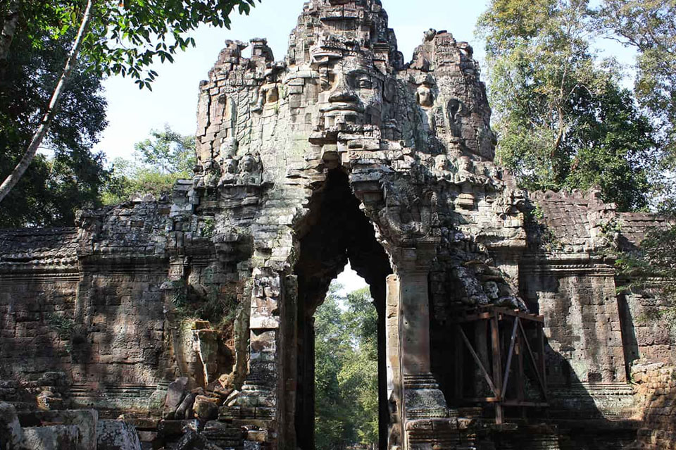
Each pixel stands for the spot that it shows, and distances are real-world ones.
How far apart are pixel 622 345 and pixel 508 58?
14308 mm

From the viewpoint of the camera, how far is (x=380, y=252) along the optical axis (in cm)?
1534

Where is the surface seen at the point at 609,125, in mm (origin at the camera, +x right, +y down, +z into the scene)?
(9283, -3395, 22094)

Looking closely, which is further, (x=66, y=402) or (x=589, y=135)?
(x=589, y=135)

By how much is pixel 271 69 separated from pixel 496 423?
8382 mm

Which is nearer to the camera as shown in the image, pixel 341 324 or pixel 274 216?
pixel 274 216

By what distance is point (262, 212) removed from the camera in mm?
12266

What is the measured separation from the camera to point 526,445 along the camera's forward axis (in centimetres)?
1075

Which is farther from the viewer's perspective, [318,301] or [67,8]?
[318,301]

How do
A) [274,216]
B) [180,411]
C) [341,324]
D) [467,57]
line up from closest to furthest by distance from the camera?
[180,411]
[274,216]
[467,57]
[341,324]

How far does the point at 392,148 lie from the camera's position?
12.2 meters

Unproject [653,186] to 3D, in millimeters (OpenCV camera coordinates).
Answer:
(10112, -1220, 20734)

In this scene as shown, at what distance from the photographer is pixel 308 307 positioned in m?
15.8

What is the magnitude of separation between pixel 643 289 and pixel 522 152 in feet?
34.2

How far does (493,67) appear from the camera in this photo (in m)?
24.9

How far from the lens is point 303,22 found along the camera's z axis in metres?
14.2

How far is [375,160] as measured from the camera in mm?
11883

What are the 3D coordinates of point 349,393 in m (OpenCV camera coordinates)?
(0.58, 8.40, 32.25)

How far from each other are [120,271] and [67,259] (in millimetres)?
1478

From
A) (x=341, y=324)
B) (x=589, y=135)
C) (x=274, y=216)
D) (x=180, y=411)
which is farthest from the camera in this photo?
(x=341, y=324)

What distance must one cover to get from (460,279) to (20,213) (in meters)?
14.6

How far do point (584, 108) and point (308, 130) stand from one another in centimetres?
1447

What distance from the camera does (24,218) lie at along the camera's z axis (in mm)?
21141
